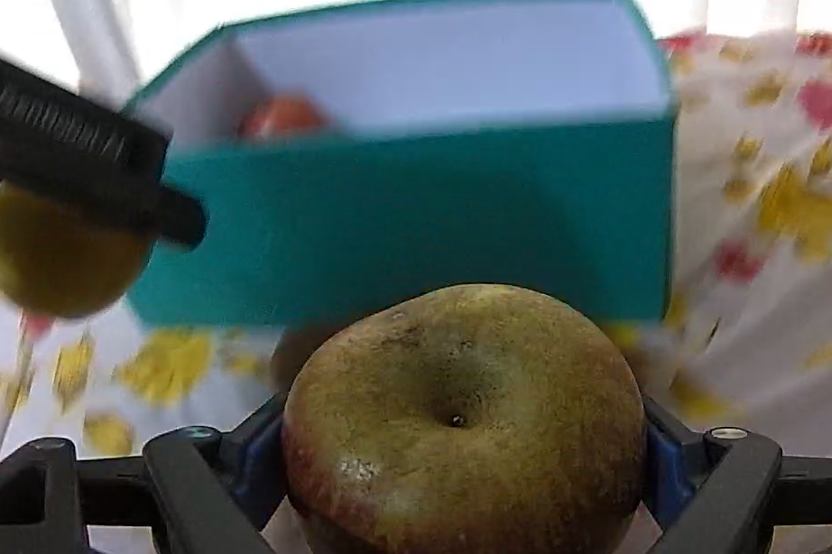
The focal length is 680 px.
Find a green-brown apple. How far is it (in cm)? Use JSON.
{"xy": [465, 434], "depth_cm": 9.8}
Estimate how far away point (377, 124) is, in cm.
48.8
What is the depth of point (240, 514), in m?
0.071
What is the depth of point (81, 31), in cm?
51.9
